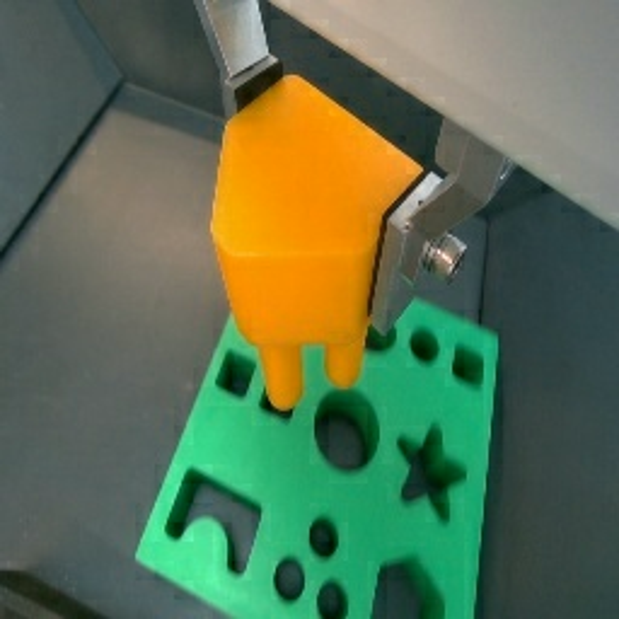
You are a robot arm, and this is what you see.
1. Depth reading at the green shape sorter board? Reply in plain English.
Around 0.32 m.
